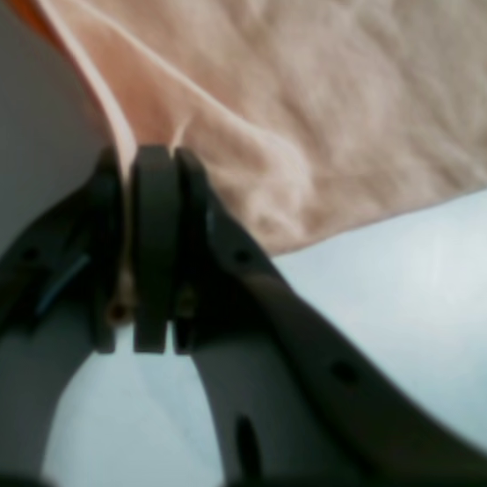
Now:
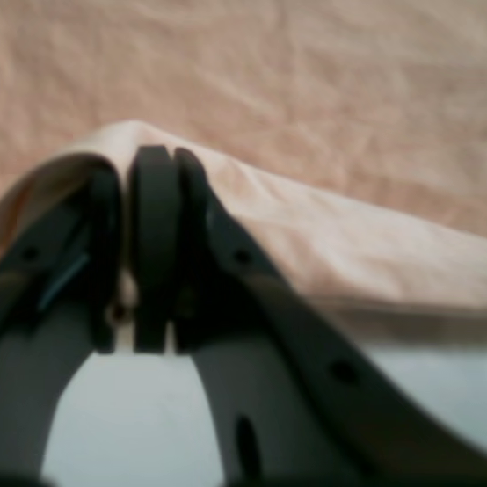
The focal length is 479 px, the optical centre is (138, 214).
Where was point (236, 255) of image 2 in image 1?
on the gripper
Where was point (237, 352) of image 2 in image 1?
on the gripper
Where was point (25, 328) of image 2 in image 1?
on the gripper
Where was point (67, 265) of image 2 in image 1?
on the gripper
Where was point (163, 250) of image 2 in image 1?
on the gripper
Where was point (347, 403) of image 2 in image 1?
on the gripper
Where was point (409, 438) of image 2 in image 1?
on the gripper
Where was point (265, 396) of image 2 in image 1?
on the gripper
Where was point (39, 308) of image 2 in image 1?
on the gripper
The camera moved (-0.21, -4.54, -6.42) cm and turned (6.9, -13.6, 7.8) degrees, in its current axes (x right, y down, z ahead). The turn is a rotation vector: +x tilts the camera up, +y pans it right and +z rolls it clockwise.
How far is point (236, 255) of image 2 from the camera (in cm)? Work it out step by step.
Same point in image 1: it moves with the camera, so can't triangulate
Depth by eye ~ 8.7 cm
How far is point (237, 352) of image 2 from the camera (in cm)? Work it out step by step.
Same point in image 1: it moves with the camera, so can't triangulate
Depth by eye ~ 7.9 cm
